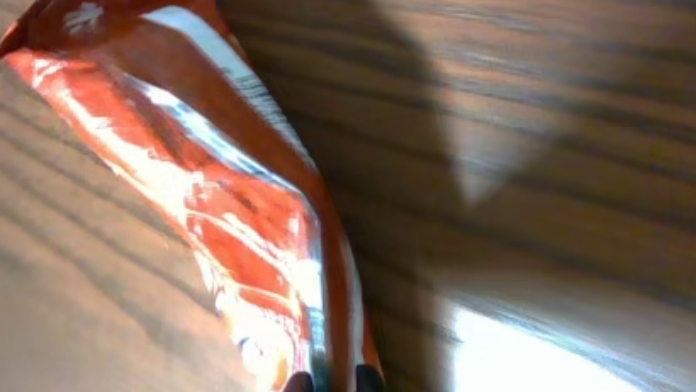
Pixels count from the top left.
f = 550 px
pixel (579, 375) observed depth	103 millimetres.
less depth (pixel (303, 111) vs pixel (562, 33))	Pixel (562, 33).
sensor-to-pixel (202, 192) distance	104 millimetres.
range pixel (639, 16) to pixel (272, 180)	64 millimetres.
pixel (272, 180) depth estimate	98 millimetres.
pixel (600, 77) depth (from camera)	92 millimetres.
